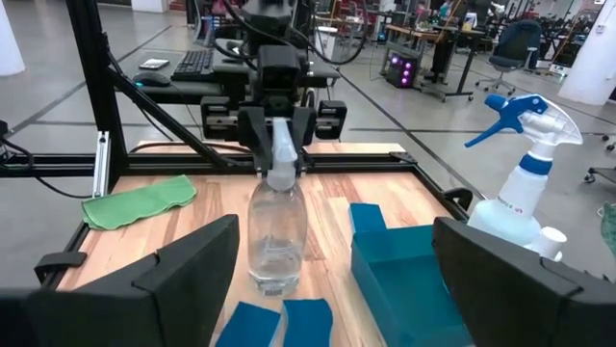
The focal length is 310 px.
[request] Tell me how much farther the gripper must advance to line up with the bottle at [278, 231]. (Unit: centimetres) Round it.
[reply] 24
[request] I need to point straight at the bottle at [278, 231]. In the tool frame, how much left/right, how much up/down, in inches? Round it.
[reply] 2 to the left, 6 down
